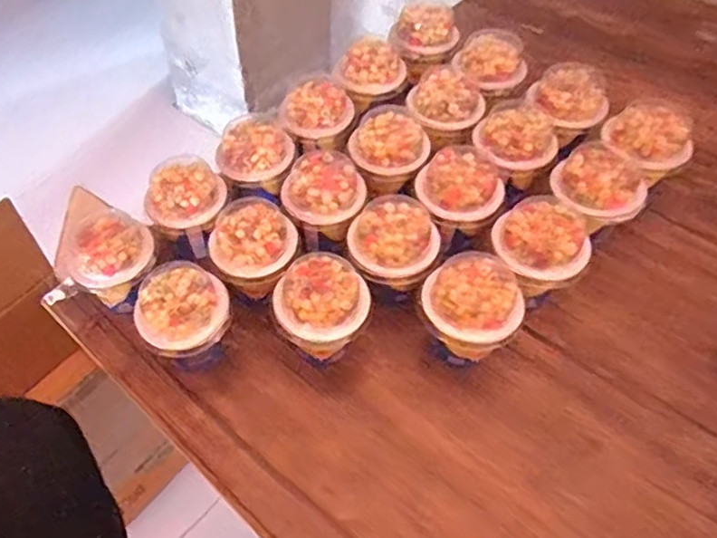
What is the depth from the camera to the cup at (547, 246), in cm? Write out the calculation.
Edges: (516, 204), (572, 281)
Physical span across the line of sight ≈ 7.5 cm
Span in the image = √((572 - 516)² + (281 - 204)²) = 95 px
Focal length ≈ 610 px
Depth = focal length · physical span / span in the image = 610 · 7.5 / 95 = 48.2 cm
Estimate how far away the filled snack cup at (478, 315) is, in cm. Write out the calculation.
Edges: (429, 331), (514, 274)
Physical span across the line of sight ≈ 7.6 cm
Span in the image = √((514 - 429)² + (331 - 274)²) = 102 px
Depth = focal length · physical span / span in the image = 610 · 7.6 / 102 = 45.5 cm
